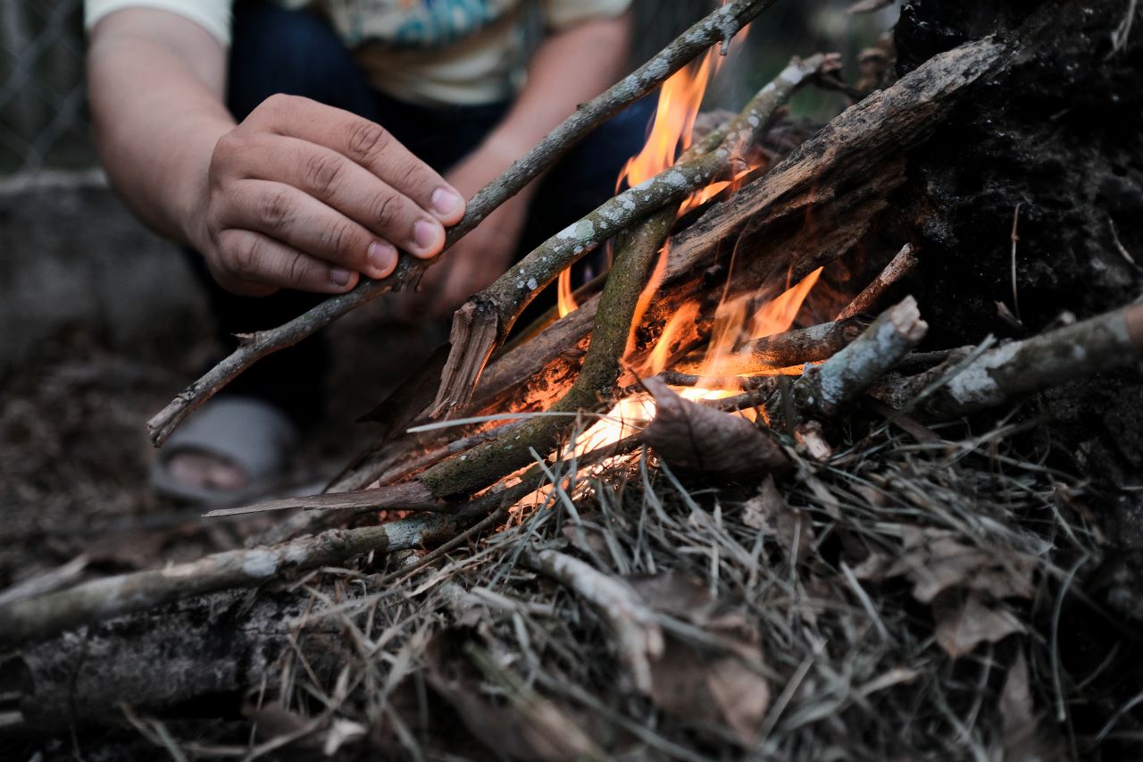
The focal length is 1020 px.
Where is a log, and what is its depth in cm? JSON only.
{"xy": [759, 230], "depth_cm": 43.1}
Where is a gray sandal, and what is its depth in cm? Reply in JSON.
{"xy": [233, 445], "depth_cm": 75.0}
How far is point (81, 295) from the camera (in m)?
0.920
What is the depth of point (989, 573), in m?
0.335
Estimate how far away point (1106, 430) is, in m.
0.378
